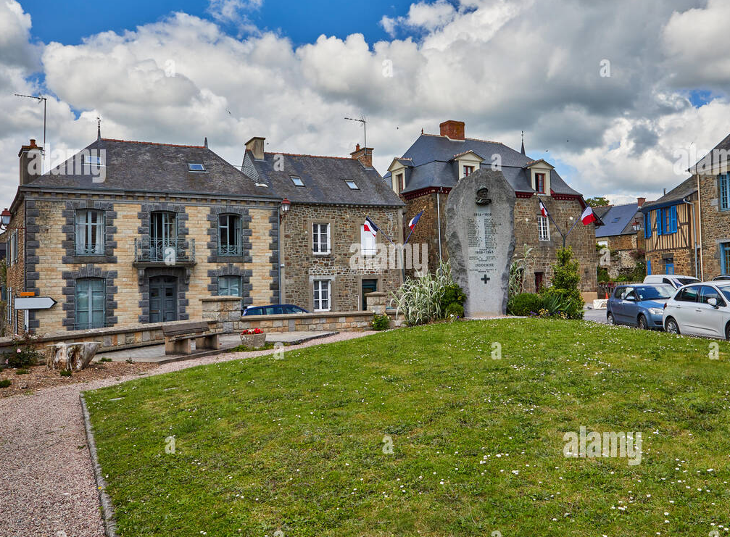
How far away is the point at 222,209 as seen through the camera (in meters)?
27.0

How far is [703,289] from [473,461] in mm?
10557

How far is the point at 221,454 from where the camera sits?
6.27 m

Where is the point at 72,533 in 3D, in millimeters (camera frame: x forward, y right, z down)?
(4703, -2354, 2137)

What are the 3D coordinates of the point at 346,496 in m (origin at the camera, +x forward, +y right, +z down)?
(4.83, -0.15, 1.93)

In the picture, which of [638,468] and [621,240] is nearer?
[638,468]

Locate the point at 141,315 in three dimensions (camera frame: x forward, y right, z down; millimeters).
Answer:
(25639, -9702, 2068)

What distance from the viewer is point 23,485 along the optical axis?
6.03 m

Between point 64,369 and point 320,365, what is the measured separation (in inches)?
240

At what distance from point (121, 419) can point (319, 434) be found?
11.7 ft

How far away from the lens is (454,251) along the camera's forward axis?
51.4 ft

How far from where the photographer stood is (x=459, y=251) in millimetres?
15611

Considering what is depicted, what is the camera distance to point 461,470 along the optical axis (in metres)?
5.17

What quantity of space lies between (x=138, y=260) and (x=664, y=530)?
80.5ft

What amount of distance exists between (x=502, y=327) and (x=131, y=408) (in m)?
7.26

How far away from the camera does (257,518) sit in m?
4.55

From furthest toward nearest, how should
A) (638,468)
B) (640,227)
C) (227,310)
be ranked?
(640,227)
(227,310)
(638,468)

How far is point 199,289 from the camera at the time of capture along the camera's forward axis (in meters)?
26.6

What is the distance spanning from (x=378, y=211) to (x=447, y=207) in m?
15.1

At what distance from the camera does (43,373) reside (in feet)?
42.1

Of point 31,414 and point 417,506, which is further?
point 31,414

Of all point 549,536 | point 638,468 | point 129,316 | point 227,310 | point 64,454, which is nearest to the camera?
point 549,536

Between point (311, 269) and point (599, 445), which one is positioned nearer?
point (599, 445)
